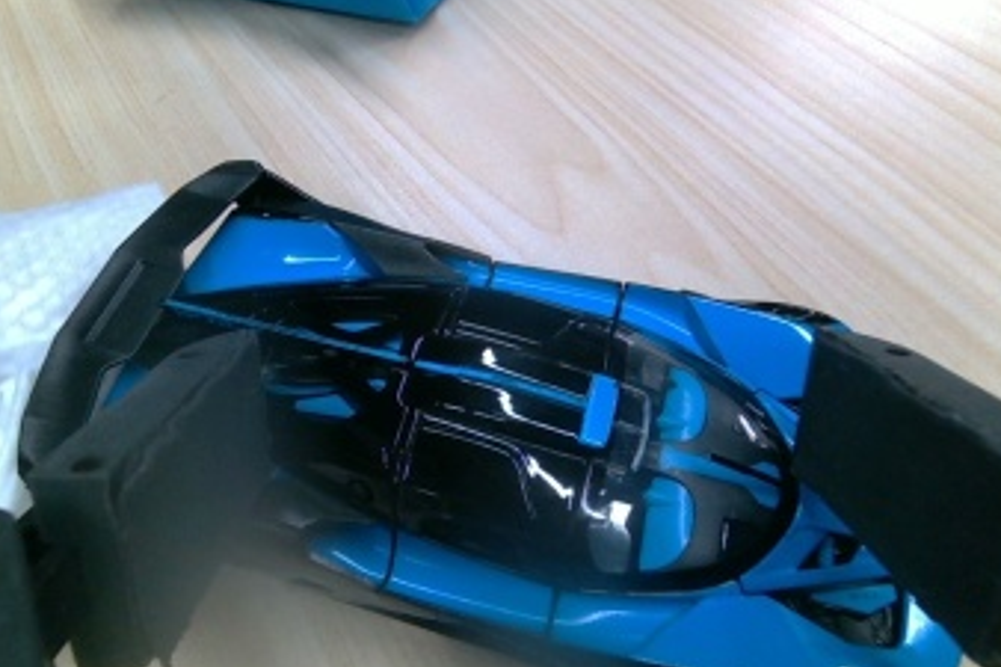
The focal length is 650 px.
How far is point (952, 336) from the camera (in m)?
0.135
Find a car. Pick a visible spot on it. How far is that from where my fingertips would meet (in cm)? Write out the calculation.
Where the fingertips would meet: at (526, 362), depth ≈ 11.2 cm
Car: at (531, 443), depth ≈ 9.3 cm
Ahead = object depth − fingertip depth = 9.3 − 11.2 = -1.9 cm
Right of the fingertips ≈ -0.1 cm
Down from the fingertips ≈ 1.0 cm
Total distance = √(ahead² + right² + down²) = √((-1.9)² + (-0.1)² + 1.0²) = 2.1 cm
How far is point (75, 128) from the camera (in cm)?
18.5
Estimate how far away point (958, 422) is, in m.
0.065
